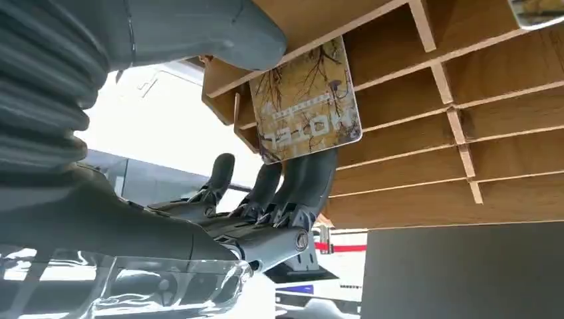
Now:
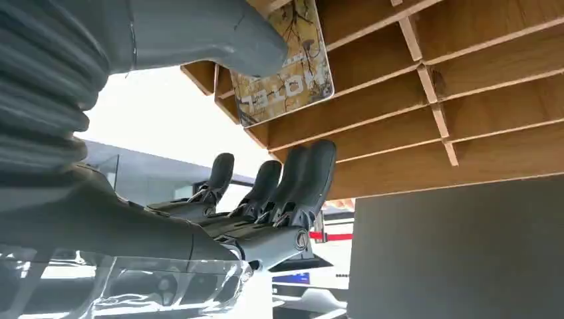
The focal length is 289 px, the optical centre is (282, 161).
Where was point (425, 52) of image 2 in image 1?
[456, 97]
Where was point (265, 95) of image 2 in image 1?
[288, 133]
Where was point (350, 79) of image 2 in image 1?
[377, 118]
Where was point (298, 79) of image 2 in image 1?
[324, 119]
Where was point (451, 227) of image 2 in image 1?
[469, 261]
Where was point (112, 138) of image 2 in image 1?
[126, 150]
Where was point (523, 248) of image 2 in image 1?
[549, 290]
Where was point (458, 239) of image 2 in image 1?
[477, 274]
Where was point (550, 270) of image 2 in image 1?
out of view
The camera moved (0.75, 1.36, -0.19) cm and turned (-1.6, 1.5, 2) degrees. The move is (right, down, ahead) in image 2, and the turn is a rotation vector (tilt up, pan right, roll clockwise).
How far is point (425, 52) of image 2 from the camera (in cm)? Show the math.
Match in image 1: (456, 97)
Lens distortion: small
Without the rotation = (456, 97) rotated by (1.6, -1.5, -2) degrees = (445, 84)
Disparity in y = 84 − 52 = 32 px
Pixels from centre = 84 − 161 = -77 px
Depth = (focal length × move down − pixels from centre × move ahead) / disparity = (289 × 1.36 − (-77) × (-0.19)) / 32 = (393.04 − 14.63) / 32 = 378.41 / 32 = 11.8 cm
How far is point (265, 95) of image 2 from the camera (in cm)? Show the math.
Match in image 1: (288, 133)
Lens distortion: small
Without the rotation = (288, 133) rotated by (1.6, -1.5, -2) degrees = (279, 125)
Disparity in y = 125 − 95 = 30 px
Pixels from centre = 125 − 161 = -36 px
Depth = (focal length × move down − pixels from centre × move ahead) / disparity = (289 × 1.36 − (-36) × (-0.19)) / 30 = (393.04 − 6.84) / 30 = 386.2 / 30 = 12.9 cm
